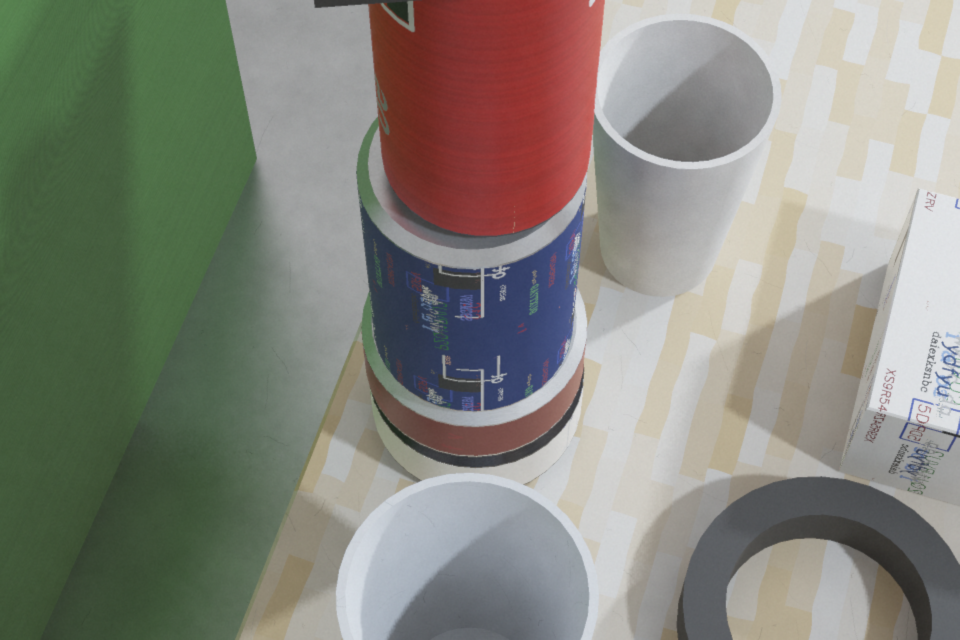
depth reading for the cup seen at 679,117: 28 in
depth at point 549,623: 24 in
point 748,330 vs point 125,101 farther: Point 125,101
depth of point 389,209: 21 in
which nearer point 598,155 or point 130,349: Point 598,155
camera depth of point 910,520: 26 in
